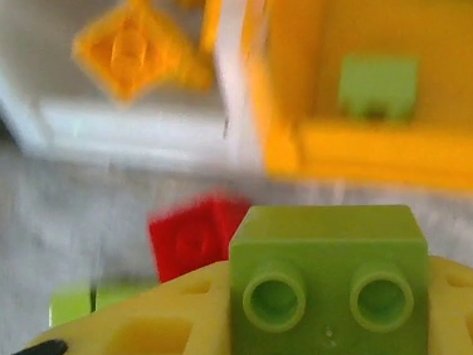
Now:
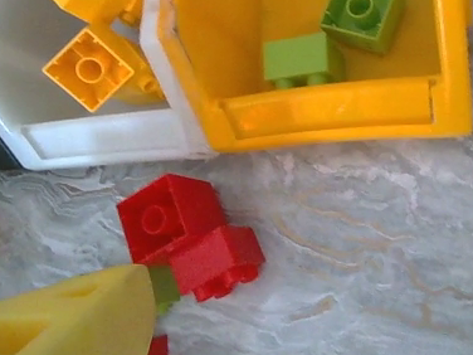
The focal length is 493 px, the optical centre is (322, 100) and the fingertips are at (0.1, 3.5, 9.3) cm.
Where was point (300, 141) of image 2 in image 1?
[370, 178]
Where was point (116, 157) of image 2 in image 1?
[140, 155]
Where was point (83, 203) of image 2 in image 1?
[85, 194]
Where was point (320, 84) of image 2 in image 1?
[408, 121]
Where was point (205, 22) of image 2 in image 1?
[285, 28]
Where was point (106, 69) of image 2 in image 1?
[144, 53]
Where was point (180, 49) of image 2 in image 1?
[264, 63]
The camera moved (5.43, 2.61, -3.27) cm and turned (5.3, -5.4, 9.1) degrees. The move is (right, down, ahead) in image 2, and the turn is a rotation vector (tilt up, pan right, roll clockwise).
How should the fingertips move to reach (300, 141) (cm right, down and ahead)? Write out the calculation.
Same point in image 1: (370, 178)
Lens distortion: small
Corrected for the turn = (370, 178) rotated by (-5.3, 5.4, -9.1) degrees = (435, 214)
Parallax in x = 435 - 300 = 135 px
Pixels from centre = 435 - 322 = 113 px
Depth = (focal length * move right - pixels from centre * move ahead) / parallax = (493 * 5.43 - 113 * (-3.27)) / 135 = (2676.99 - (-369.51)) / 135 = 3046.5 / 135 = 22.6 cm
Right of the camera = (x - centre x) * depth / focal length = (300 - 322) * 22.6 / 493 = -1.0 cm
Down from the camera = (y - centre y) * depth / focal length = (141 - 100) * 22.6 / 493 = 1.9 cm
Offset = (right, down, depth) - fingertips = (-1.0, 1.9, 22.6) - (0.1, 3.5, 9.3) = (-1.1, -1.6, 13.3) cm
Between the fingers? no
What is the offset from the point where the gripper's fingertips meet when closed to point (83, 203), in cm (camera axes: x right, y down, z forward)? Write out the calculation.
Same point in image 1: (85, 194)
Lens distortion: small
Corrected for the turn = (85, 194) rotated by (-5.3, 5.4, -9.1) degrees = (155, 270)
Parallax in x = 155 - 83 = 72 px
Pixels from centre = 155 - 322 = -167 px
Depth = (focal length * move right - pixels from centre * move ahead) / parallax = (493 * 5.43 - (-167) * (-3.27)) / 72 = (2676.99 - 546.09) / 72 = 2130.9 / 72 = 29.6 cm
Right of the camera ~ -14.5 cm
Down from the camera ~ 6.3 cm
Offset = (right, down, depth) - fingertips = (-14.5, 6.3, 29.6) - (0.1, 3.5, 9.3) = (-14.6, 2.8, 20.3) cm
Between the fingers? no
